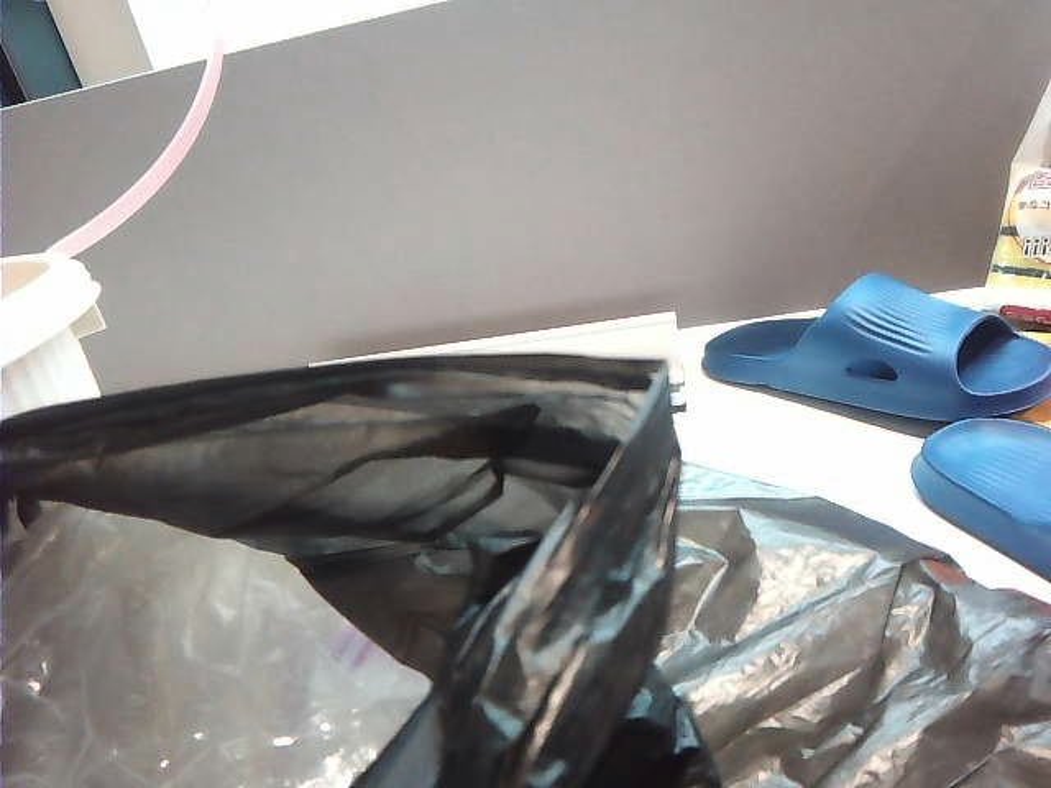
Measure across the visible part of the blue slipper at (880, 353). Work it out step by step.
True size: about 9.8 cm
Opposite edges: (870, 407), (895, 280)
Size in the image = sqrt((895 - 870)^2 + (407 - 280)^2) = 129 px
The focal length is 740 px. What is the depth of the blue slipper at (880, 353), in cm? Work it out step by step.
Distance from the camera = focal length * true size / size in the image = 740 * 9.8 / 129 = 56.2 cm
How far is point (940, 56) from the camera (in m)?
0.592
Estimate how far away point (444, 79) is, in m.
0.648
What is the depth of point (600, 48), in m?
0.621
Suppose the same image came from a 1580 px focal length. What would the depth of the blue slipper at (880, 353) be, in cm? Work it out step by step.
Distance from the camera = focal length * true size / size in the image = 1580 * 9.8 / 129 = 120.0 cm
